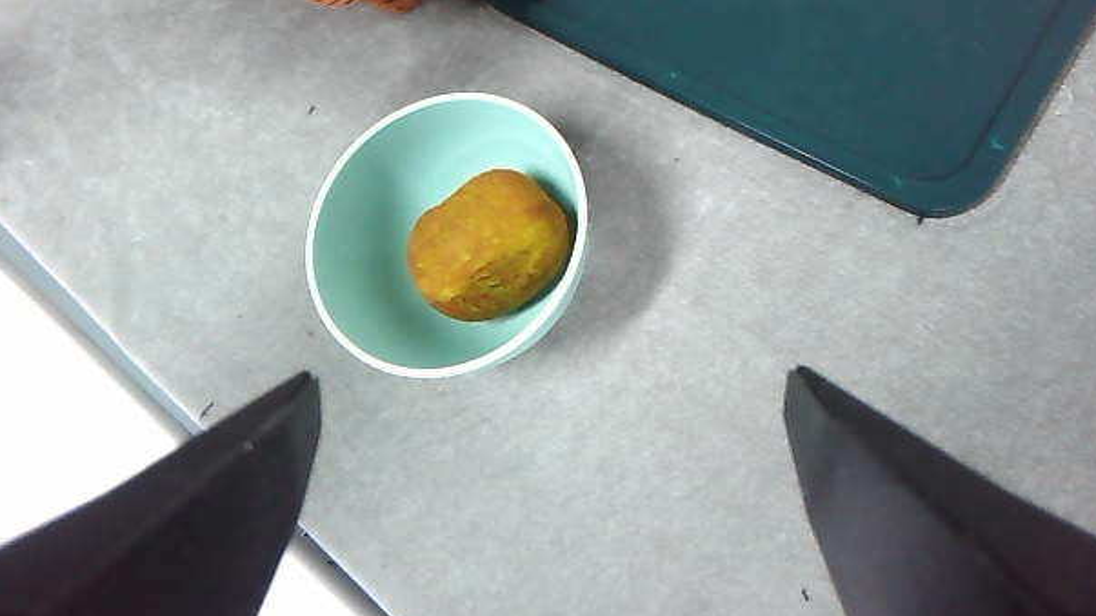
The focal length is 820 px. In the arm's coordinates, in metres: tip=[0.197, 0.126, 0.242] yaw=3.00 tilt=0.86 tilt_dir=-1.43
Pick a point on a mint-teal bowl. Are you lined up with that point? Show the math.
Mint-teal bowl: pixel (426, 148)
Going straight down, the gripper lands at: (724, 514)
Offset right in the image ~ -0.117 m
Offset up in the image ~ 0.155 m
Image right, in the arm's axes = (cos(yaw), sin(yaw)) = (cos(3.00), sin(3.00)) = (-0.990, 0.141)
Image up, in the arm's axes = (-sin(yaw), cos(yaw)) = (-0.141, -0.990)
Move = offset right * image right + offset up * image up = -0.117 * (-0.990, 0.141) + 0.155 * (-0.141, -0.990) = (0.094, -0.170) m
Goal = tip + move = (0.197, 0.126) + (0.094, -0.170) = (0.291, -0.044) m
Distance to move = sqrt(0.094**2 + (-0.170)**2) = 0.194 m
Lined up (within 0.02 m)? 0.194 >= 0.02, so no
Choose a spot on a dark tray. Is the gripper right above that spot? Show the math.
Dark tray: pixel (875, 2)
Going straight down, the gripper lands at: (724, 514)
Offset right in the image ~ 0.086 m
Offset up in the image ~ 0.213 m
Image right, in the arm's axes = (cos(yaw), sin(yaw)) = (cos(3.00), sin(3.00)) = (-0.990, 0.141)
Image up, in the arm's axes = (-sin(yaw), cos(yaw)) = (-0.141, -0.990)
Move = offset right * image right + offset up * image up = 0.086 * (-0.990, 0.141) + 0.213 * (-0.141, -0.990) = (-0.115, -0.199) m
Goal = tip + move = (0.197, 0.126) + (-0.115, -0.199) = (0.082, -0.073) m
Distance to move = sqrt((-0.115)**2 + (-0.199)**2) = 0.230 m
Lined up (within 0.02 m)? 0.230 >= 0.02, so no
